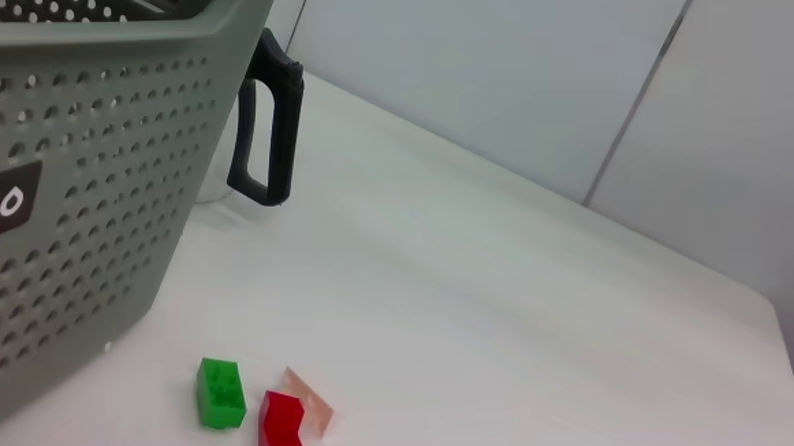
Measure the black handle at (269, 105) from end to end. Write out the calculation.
Real span ≈ 10.1 cm
Endpoints: (256, 202), (278, 44)
Apparent span = √((278 − 256)² + (202 − 44)²) = 160 px
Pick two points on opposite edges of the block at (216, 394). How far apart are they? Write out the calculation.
Real span ≈ 1.9 cm
Endpoints: (197, 394), (242, 394)
Apparent span = 242 − 197 = 45 px
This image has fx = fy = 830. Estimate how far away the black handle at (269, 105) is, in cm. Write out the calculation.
Distance from the camera = focal length × real span ÷ apparent span = 830 × 10.1 ÷ 160 = 52.4 cm
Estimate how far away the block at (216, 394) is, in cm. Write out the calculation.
Distance from the camera = focal length × real span ÷ apparent span = 830 × 1.9 ÷ 45 = 35.0 cm
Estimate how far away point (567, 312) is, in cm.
60.6
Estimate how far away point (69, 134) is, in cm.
25.2
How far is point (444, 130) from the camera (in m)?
0.95
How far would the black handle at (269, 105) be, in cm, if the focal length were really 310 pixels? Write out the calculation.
Distance from the camera = focal length × real span ÷ apparent span = 310 × 10.1 ÷ 160 = 19.6 cm
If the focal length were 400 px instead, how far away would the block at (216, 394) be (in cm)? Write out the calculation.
Distance from the camera = focal length × real span ÷ apparent span = 400 × 1.9 ÷ 45 = 16.9 cm
